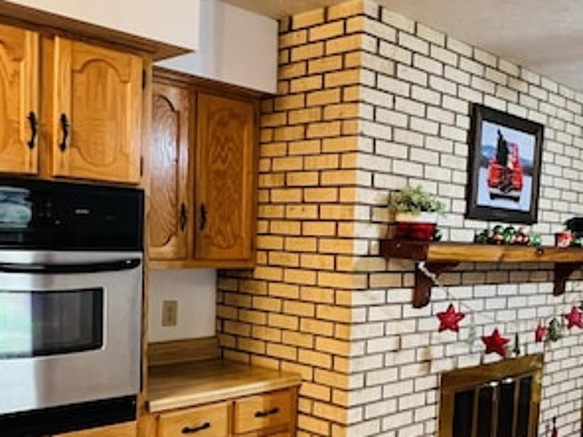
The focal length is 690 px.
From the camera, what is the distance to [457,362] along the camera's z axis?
3322 mm

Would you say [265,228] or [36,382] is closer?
[36,382]

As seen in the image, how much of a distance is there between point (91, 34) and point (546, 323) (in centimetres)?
284

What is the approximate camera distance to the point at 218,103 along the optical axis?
3.19 m

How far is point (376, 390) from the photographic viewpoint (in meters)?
2.94

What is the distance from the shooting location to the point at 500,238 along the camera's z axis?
3405mm

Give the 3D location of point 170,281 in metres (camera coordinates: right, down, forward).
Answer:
(-0.54, 0.30, 3.37)

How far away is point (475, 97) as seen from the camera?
3.41 meters

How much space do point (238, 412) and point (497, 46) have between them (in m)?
2.10

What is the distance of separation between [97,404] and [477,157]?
207 cm

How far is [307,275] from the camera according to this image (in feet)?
9.99

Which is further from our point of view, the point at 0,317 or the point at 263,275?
the point at 263,275

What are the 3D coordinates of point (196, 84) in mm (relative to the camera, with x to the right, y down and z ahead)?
(-377, -557, 3084)

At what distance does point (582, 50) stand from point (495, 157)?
668 mm

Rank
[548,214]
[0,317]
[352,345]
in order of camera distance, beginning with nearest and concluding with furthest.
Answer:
[0,317] < [352,345] < [548,214]

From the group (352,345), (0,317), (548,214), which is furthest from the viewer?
(548,214)

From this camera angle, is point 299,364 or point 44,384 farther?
point 299,364

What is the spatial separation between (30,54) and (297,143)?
1.16 metres

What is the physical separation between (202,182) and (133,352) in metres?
0.89

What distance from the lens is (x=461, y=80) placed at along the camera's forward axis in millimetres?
3328

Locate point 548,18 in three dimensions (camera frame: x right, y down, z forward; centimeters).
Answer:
(108, -84, 284)

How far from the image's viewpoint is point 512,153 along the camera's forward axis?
3627mm

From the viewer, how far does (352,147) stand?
2893 mm
